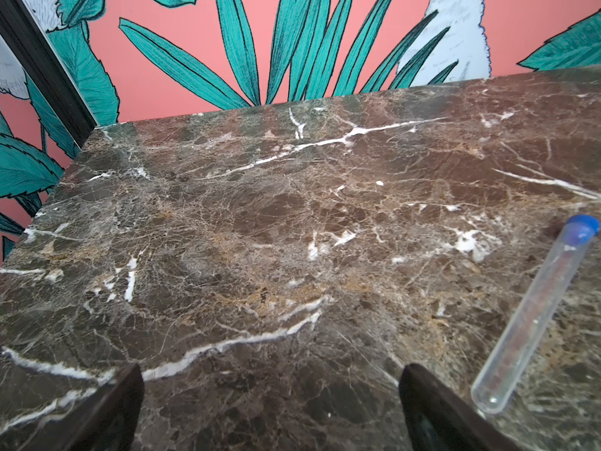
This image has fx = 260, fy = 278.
Ignoring sideways offset, the test tube at <497, 381> is ahead of the fingertips along the approach axis by 1 inch.
To point right at the test tube at <497, 381>, I need to shift 5 inches to the right and 2 inches down.
